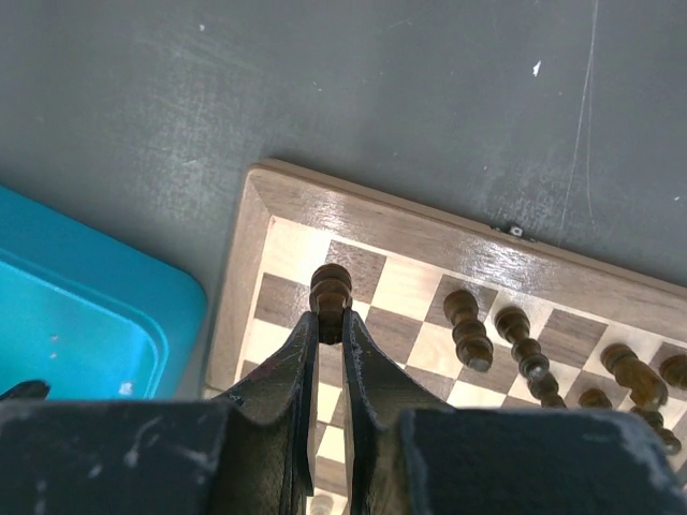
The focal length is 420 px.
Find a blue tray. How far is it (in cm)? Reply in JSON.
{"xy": [101, 321], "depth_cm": 28.4}
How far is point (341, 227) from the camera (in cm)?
21.7
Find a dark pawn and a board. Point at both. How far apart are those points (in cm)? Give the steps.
Dark pawn: pixel (473, 346), depth ≈ 18.1 cm
Board: pixel (406, 252), depth ≈ 21.8 cm
Offset in the image plane ≈ 4.7 cm
Depth offset = 21.8 - 18.1 = 3.7 cm
Distance = √(offset in the image plane² + depth offset²) = √(4.7² + 3.7²) = 6.0 cm
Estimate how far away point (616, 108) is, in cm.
20.6
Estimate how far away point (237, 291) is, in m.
0.236
